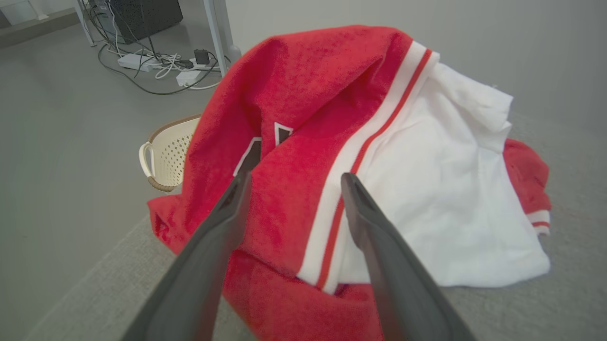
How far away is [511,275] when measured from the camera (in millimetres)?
124

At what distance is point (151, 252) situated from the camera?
161 millimetres

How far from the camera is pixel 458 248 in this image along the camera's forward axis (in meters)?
0.128

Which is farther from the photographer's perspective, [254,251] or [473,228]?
[473,228]

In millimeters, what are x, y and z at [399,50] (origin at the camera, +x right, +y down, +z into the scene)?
(57, -67, 136)

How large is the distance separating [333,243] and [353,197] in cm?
3.3

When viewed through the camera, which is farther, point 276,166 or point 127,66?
point 127,66

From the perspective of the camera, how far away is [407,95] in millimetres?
145

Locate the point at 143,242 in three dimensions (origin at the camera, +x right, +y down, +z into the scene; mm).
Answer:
(-117, 58, 167)

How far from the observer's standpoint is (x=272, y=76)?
13.7 cm

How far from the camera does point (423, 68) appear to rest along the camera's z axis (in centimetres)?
13.8

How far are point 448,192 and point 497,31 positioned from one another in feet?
1.516

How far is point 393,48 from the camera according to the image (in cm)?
13.6

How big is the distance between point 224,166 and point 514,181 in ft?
0.621

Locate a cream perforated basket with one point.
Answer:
(163, 156)

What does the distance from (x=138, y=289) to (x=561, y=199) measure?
0.303 m

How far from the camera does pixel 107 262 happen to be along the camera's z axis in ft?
0.534

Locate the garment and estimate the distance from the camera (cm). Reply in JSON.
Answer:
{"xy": [427, 189], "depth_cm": 12.8}

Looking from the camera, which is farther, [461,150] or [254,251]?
[461,150]
